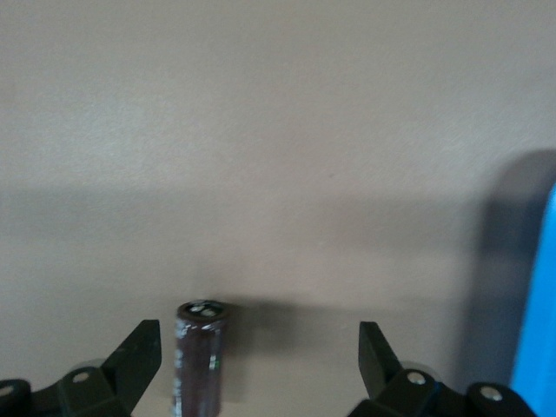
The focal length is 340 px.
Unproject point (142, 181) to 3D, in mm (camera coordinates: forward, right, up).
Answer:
(199, -82, 18)

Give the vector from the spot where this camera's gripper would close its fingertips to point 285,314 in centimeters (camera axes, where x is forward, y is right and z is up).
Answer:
(3.8, 1.3, 0.0)

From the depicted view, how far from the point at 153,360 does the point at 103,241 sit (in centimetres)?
9.3

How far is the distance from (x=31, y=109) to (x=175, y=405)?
0.191m

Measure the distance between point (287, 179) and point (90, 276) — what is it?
0.135m

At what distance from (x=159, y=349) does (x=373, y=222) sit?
5.10 inches

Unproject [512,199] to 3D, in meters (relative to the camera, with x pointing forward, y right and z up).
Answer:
(0.189, 0.131, 0.007)

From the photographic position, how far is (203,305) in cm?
19.8

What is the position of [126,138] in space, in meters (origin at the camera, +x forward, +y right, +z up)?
(0.198, -0.091, 0.043)

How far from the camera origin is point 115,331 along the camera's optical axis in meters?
0.210

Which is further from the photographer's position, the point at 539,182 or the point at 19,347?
the point at 19,347

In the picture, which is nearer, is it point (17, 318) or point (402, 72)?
point (402, 72)

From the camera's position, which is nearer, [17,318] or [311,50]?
[311,50]

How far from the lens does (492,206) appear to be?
190 mm

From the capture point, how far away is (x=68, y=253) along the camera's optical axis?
0.677ft

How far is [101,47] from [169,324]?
16.9 centimetres

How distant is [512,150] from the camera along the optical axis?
0.612 ft

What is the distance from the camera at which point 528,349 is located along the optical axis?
0.164m

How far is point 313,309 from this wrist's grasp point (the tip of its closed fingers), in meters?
0.048

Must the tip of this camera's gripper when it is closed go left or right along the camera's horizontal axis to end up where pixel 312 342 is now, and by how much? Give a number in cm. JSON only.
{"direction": "right", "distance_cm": 2.9}

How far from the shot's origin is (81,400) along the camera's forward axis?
0.091 m

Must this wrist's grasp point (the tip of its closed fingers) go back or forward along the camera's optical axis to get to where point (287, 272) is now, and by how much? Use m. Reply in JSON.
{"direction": "forward", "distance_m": 0.036}

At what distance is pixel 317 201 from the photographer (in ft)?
0.640

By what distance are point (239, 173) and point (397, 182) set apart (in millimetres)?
91

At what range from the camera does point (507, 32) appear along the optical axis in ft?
0.594
